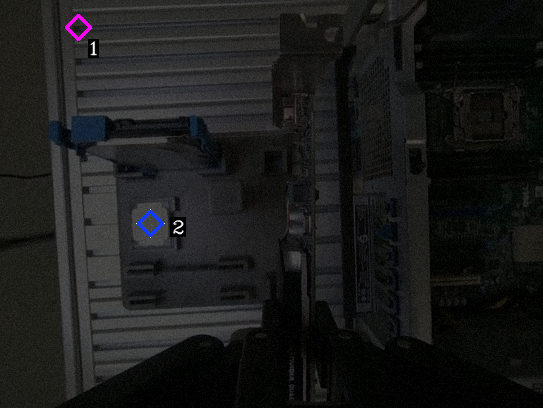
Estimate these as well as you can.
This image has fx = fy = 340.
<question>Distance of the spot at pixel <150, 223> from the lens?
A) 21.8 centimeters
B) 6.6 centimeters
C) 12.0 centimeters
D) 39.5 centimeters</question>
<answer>D</answer>
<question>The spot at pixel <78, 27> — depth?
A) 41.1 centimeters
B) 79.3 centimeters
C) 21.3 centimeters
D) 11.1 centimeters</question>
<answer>A</answer>
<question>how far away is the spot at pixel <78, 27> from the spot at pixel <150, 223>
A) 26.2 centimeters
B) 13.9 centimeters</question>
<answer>A</answer>
